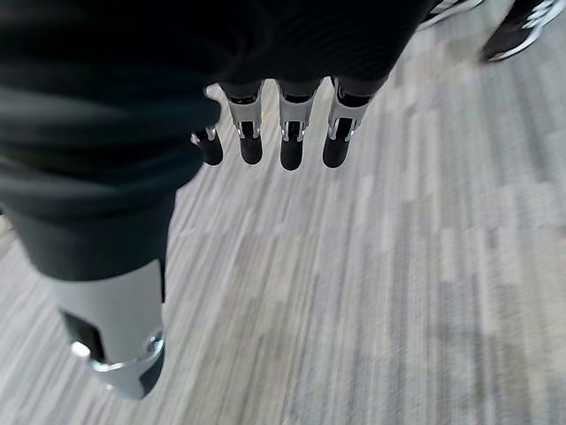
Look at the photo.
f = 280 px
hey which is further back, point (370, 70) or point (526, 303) point (526, 303)
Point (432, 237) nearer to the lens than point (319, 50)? No
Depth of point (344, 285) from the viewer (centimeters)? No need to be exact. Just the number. 70
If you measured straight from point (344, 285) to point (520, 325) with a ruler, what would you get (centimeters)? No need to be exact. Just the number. 33
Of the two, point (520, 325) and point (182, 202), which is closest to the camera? point (520, 325)
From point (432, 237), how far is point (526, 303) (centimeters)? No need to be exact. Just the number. 20
